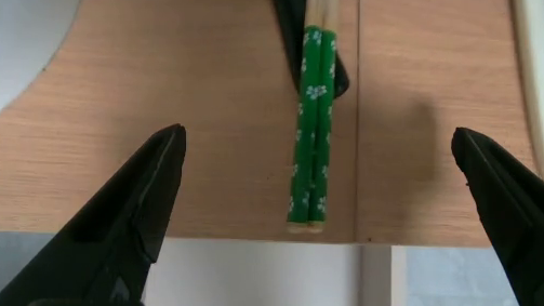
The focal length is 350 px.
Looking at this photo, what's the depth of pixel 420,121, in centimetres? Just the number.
15.2
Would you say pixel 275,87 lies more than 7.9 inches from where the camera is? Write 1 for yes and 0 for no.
0
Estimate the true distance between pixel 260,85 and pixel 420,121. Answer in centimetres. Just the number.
7.2
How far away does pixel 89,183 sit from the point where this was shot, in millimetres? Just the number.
150
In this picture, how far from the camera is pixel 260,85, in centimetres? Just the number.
15.7
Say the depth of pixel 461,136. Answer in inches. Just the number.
5.0
